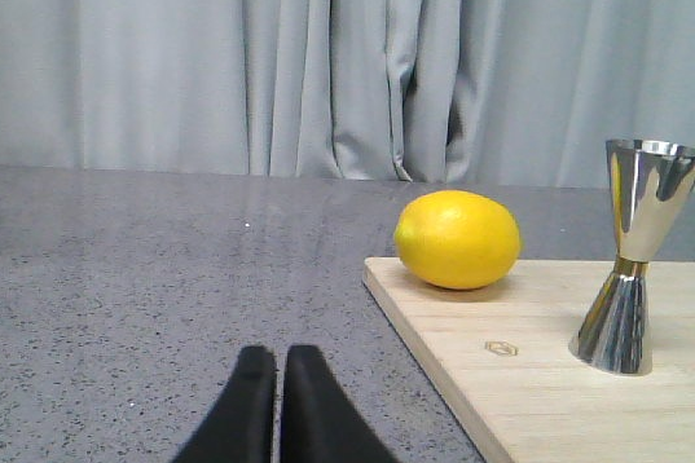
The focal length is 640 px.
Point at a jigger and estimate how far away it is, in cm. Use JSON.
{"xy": [650, 171], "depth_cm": 30.7}
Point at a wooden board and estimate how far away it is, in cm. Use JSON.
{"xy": [589, 448], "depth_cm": 26.9}
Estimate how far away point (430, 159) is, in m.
0.805
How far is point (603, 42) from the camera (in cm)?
79.0
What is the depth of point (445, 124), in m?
0.785
